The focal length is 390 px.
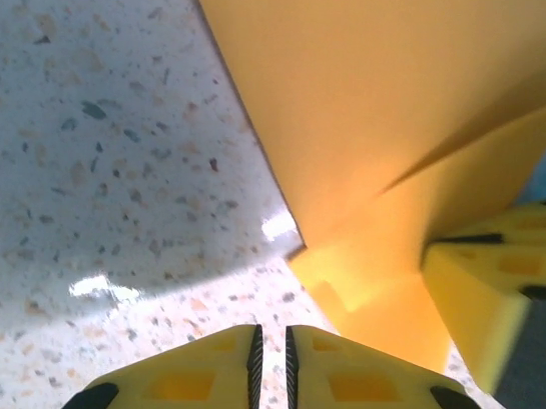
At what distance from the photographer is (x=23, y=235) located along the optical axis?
89mm

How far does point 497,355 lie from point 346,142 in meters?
0.067

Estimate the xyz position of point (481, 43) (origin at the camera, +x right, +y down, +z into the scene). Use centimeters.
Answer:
(5.8, -4.5, 10.7)

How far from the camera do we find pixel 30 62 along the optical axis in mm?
77

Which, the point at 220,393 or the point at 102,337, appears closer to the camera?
the point at 220,393

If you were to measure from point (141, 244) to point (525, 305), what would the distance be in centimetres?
9.3

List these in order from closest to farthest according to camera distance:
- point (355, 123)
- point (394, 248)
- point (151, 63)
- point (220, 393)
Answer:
point (220, 393)
point (151, 63)
point (355, 123)
point (394, 248)

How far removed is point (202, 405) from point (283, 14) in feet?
0.264

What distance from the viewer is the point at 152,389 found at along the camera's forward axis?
0.210 ft

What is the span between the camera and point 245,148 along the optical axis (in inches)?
3.84

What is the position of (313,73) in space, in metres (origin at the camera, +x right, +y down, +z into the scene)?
(0.010, -0.032, 0.096)

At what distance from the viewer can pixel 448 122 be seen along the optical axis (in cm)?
11.3

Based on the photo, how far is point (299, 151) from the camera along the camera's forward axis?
10.2 cm

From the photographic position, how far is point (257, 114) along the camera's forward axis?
9.5 centimetres

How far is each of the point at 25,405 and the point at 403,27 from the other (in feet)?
0.467

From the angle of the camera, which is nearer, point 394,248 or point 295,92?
point 295,92

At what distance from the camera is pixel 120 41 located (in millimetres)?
80

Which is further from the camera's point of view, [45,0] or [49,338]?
[49,338]

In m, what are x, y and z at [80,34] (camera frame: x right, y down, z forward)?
(-0.039, -0.035, 0.078)

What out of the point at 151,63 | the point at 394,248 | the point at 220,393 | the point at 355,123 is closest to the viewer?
the point at 220,393

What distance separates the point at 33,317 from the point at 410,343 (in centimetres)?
12.3

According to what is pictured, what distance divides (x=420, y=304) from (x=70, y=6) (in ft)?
0.441

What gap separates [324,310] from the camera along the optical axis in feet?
0.413
